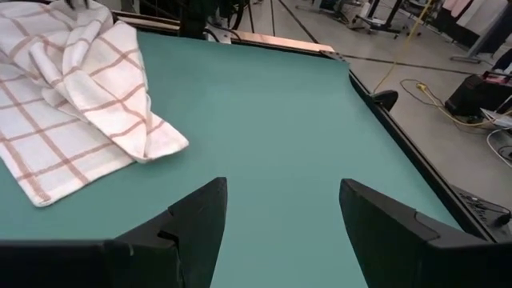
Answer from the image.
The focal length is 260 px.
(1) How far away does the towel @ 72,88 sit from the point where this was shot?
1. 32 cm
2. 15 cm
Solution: 1. 32 cm
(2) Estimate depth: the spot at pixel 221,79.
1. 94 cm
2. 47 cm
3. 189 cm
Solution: 2. 47 cm
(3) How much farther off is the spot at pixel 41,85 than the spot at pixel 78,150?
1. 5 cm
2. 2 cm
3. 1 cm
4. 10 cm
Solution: 1. 5 cm
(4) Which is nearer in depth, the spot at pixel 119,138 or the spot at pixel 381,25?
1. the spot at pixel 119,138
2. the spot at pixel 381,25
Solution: 1. the spot at pixel 119,138
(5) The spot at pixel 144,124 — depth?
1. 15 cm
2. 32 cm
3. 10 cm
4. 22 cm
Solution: 2. 32 cm
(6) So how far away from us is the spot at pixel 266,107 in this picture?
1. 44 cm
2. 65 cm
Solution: 1. 44 cm
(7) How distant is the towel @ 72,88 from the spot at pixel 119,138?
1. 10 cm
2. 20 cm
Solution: 1. 10 cm
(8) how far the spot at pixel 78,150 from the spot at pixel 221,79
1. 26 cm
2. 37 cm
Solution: 1. 26 cm
